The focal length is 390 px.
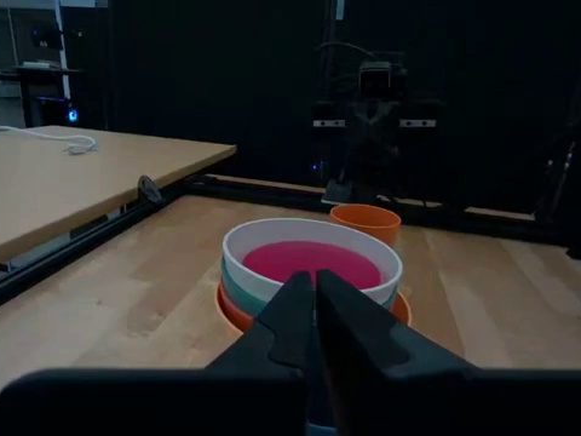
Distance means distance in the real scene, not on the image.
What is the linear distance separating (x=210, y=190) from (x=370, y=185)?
1.049 feet

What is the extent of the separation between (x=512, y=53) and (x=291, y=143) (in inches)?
25.71

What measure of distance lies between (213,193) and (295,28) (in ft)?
2.271

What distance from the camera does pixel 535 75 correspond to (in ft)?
3.445

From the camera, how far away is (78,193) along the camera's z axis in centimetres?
68.8

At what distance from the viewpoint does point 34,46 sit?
11.130 ft

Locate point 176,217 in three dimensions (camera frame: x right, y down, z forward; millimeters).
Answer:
(-199, -1, 672)

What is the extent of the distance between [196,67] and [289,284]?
4.434 ft

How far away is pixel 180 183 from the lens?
35.62 inches

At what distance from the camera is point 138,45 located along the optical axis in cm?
133.6

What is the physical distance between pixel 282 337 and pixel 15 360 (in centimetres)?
35.6

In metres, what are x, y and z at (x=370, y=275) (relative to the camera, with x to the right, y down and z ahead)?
(0.071, 0.051, 0.349)

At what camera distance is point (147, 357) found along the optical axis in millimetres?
337

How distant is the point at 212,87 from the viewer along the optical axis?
1303mm

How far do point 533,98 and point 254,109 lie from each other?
0.794 meters

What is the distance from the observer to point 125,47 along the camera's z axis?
53.18 inches

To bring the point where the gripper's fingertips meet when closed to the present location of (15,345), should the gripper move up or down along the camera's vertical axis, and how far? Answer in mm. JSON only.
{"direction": "down", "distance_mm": 93}

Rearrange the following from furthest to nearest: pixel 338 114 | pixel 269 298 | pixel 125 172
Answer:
pixel 125 172 > pixel 338 114 > pixel 269 298

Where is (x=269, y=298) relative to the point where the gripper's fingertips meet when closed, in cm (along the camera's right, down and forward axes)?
(-2.1, 3.5, 15.8)

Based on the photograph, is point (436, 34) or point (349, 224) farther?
point (436, 34)

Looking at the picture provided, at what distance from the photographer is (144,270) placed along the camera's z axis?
0.486m

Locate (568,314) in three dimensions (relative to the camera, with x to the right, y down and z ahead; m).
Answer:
(0.332, 0.115, 0.477)

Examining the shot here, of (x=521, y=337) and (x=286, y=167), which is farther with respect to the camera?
(x=286, y=167)

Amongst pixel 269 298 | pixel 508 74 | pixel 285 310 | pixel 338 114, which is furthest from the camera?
pixel 508 74

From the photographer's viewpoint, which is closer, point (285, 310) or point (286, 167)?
point (285, 310)

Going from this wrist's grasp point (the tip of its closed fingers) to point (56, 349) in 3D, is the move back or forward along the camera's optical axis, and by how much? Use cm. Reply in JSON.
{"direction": "forward", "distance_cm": 22.6}

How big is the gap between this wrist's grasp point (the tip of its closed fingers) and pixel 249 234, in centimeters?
25.7
